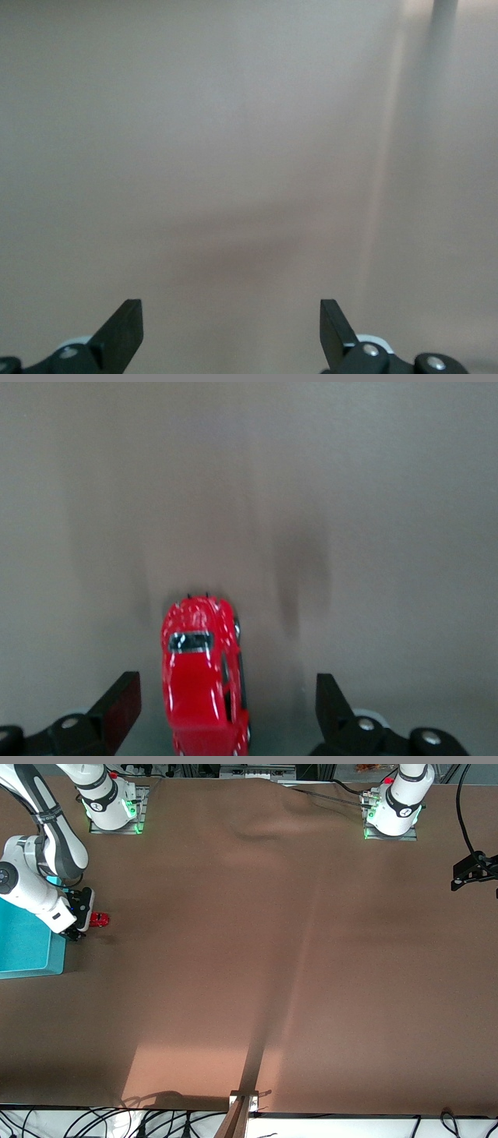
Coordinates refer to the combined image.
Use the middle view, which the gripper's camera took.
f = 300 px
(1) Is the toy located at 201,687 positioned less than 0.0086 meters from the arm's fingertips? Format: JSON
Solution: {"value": false}
